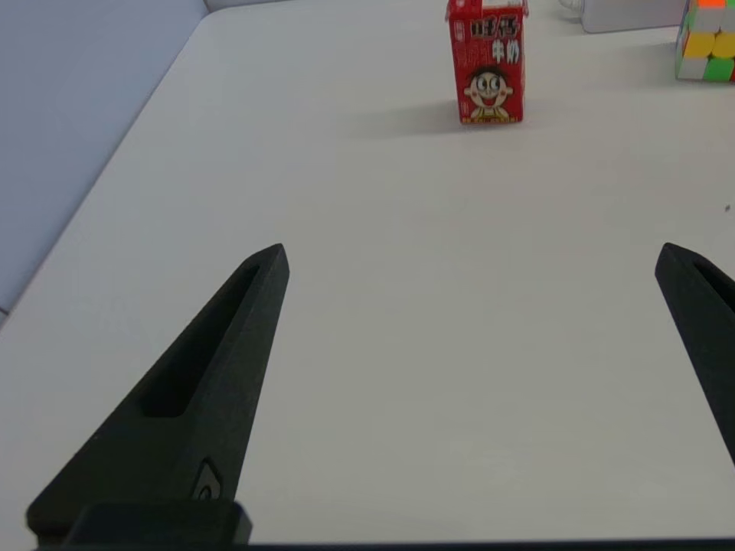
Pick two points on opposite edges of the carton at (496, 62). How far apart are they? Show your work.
Actual span ≈ 4.9 cm
Endpoints: (452, 62), (524, 62)
Span in the image = 524 - 452 = 72 px
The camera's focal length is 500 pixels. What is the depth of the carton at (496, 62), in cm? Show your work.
Distance = focal length · actual span / span in the image = 500 · 4.9 / 72 = 34.0 cm
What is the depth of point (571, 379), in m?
0.252
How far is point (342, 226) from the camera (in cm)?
33.6
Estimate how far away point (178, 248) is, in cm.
34.4
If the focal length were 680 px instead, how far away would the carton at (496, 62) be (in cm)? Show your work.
Distance = focal length · actual span / span in the image = 680 · 4.9 / 72 = 46.3 cm
